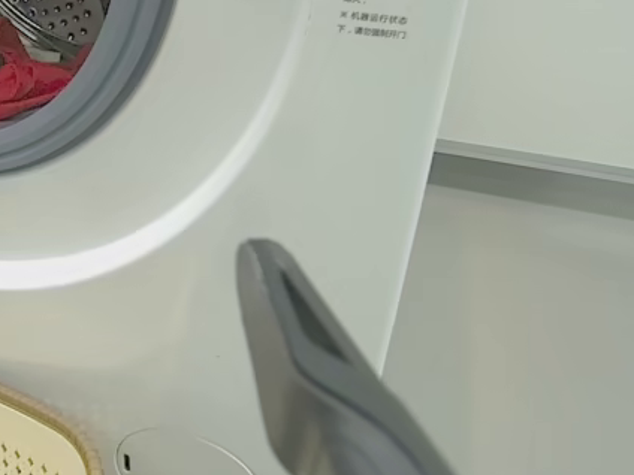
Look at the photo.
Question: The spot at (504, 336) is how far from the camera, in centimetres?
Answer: 83.3cm

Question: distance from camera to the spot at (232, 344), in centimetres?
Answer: 43.4cm

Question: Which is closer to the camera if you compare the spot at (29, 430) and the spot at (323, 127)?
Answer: the spot at (323, 127)

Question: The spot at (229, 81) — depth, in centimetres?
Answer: 36.1cm

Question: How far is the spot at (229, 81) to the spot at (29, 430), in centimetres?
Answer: 27.9cm

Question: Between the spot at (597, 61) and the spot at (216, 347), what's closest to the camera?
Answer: the spot at (216, 347)

